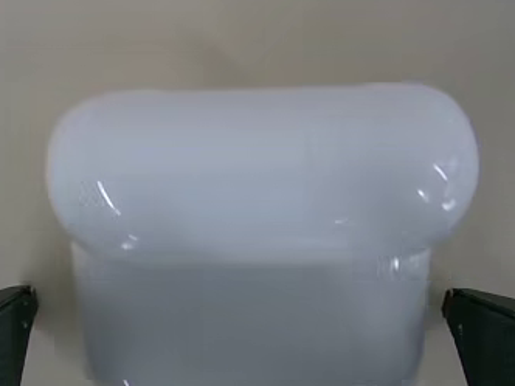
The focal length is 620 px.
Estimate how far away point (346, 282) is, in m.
0.079
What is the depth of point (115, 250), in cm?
7.5
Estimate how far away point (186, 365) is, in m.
0.086
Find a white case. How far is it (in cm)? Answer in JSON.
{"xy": [258, 258], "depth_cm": 7.6}
